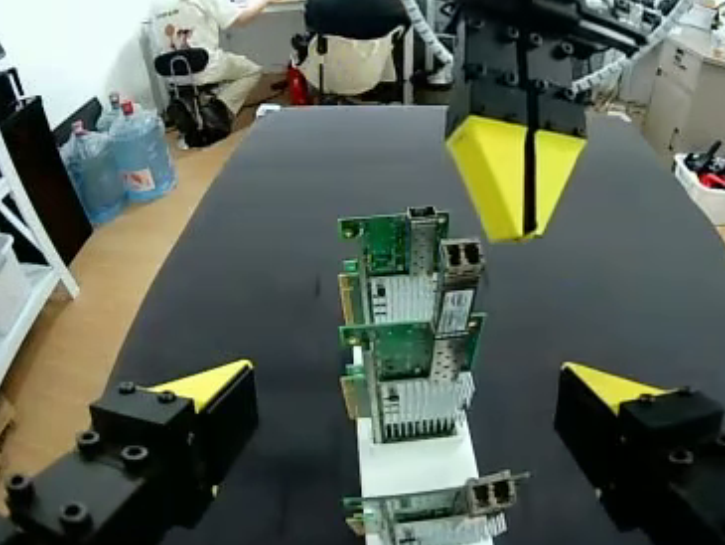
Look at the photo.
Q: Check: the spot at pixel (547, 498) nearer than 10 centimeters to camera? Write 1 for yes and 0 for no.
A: 0
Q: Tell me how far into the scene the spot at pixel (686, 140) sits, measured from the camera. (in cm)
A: 146.5 centimeters.
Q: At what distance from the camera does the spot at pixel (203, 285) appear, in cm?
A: 41.2 centimeters.
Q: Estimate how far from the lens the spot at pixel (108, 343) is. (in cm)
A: 127.5 centimeters.
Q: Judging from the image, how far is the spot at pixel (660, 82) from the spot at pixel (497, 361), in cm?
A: 209.5 centimeters.
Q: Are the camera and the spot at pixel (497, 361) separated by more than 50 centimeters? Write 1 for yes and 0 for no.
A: 0
